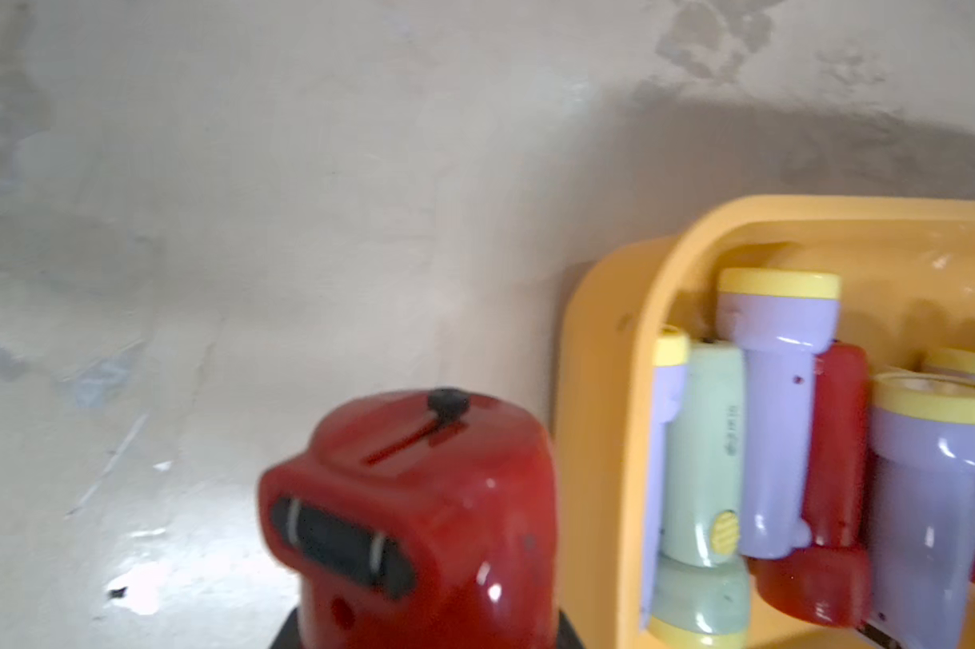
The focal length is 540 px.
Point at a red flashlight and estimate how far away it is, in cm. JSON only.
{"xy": [409, 515], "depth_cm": 5.6}
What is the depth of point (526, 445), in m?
0.068
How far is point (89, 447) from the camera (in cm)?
18.0
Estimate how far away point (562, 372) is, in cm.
21.9
